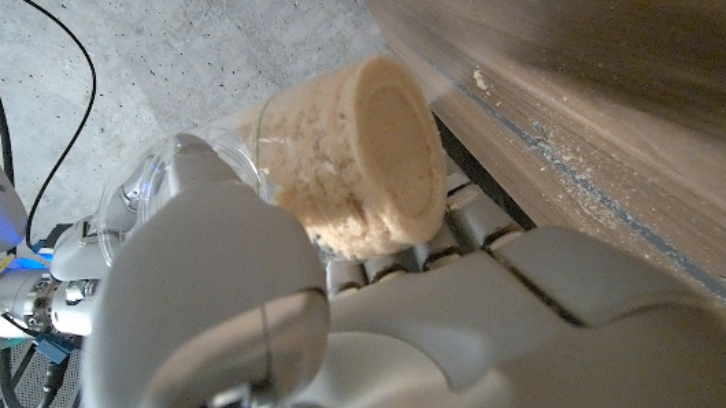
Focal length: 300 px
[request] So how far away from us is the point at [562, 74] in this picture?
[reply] 19.4 cm
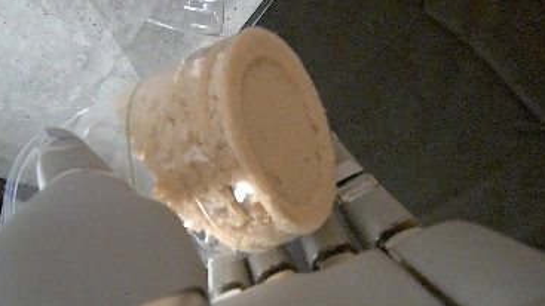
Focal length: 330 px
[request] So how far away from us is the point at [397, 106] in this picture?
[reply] 60.7 cm
